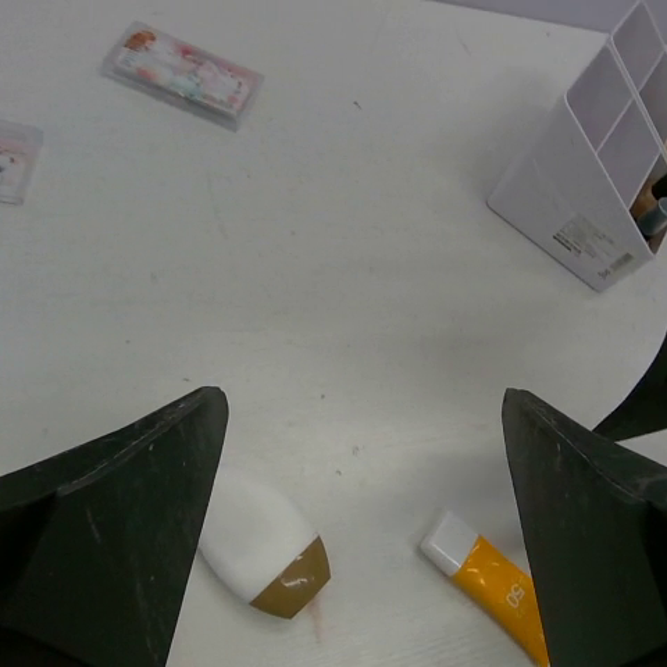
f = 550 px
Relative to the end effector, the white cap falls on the right.
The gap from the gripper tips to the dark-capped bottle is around 43.6 centimetres.
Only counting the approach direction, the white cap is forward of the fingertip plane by 4.3 centimetres.
